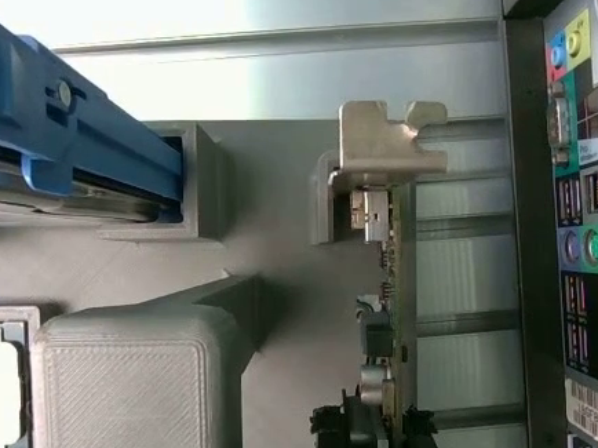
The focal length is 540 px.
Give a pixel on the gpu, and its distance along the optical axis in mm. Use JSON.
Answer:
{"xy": [394, 332], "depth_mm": 147}

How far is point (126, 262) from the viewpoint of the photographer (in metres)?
0.219

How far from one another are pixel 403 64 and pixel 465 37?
27 mm

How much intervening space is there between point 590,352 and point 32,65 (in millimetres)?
183

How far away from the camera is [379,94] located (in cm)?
22.2

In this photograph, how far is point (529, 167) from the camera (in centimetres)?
20.1

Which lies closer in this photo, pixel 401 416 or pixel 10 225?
pixel 401 416

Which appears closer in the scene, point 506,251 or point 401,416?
point 401,416

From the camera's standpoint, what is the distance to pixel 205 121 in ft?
0.721

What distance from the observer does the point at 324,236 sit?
0.188 metres

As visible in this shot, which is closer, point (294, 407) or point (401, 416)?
point (401, 416)

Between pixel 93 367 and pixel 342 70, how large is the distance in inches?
6.84

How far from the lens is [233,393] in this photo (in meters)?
0.082

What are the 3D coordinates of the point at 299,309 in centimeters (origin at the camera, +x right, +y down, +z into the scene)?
(0.0, 3.4, 21.6)

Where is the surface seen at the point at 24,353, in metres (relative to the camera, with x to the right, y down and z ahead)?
(-0.103, 0.049, 0.207)

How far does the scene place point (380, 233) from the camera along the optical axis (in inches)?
5.59

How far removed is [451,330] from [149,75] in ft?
0.527

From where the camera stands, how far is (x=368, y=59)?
223mm
